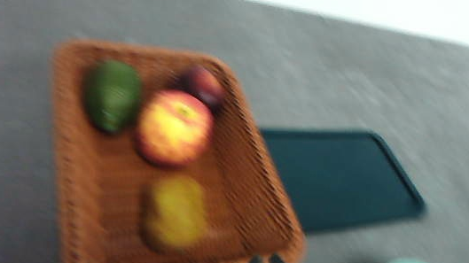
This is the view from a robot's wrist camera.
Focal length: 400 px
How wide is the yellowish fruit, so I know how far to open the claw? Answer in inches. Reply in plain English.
The true width of the yellowish fruit is 1.9 inches.
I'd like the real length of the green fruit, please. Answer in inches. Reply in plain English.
The overall length of the green fruit works out to 2.9 inches.
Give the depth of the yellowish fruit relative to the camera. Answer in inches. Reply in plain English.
The z-distance from the camera to the yellowish fruit is 13.3 inches.
